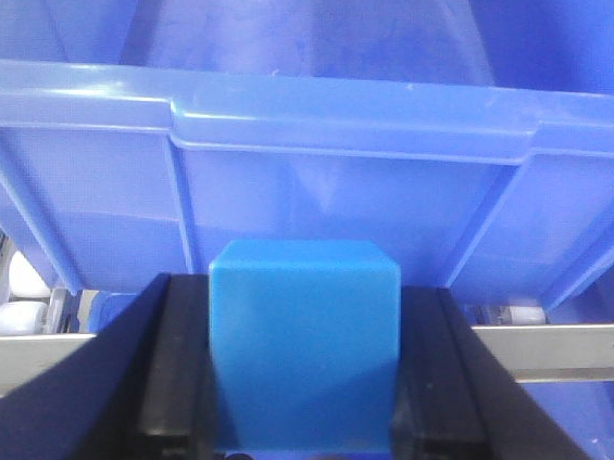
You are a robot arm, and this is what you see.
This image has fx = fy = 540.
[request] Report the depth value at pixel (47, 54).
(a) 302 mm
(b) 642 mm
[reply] a
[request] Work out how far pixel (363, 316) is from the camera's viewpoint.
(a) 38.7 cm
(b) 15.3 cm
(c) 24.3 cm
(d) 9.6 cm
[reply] d
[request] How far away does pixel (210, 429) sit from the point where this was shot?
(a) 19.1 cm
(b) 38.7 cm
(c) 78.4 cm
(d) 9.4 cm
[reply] d
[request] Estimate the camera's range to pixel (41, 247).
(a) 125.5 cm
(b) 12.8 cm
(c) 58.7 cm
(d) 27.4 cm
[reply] d
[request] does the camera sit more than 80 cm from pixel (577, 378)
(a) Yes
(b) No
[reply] b
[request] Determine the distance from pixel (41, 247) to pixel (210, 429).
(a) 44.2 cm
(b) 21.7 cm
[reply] b
